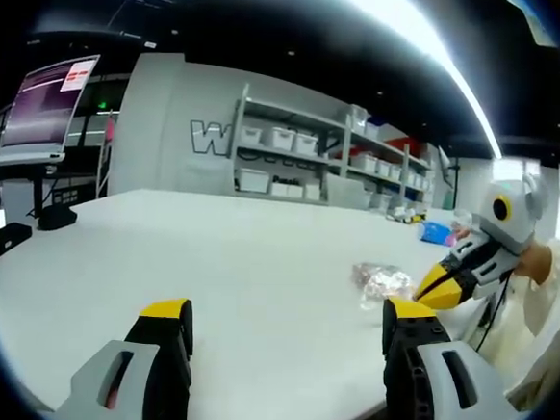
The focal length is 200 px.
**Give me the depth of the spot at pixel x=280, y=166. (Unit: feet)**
roughly 10.3 feet

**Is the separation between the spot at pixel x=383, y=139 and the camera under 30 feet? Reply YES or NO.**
YES

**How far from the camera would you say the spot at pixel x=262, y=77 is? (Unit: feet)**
roughly 9.4 feet

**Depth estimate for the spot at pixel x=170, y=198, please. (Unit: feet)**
roughly 2.5 feet

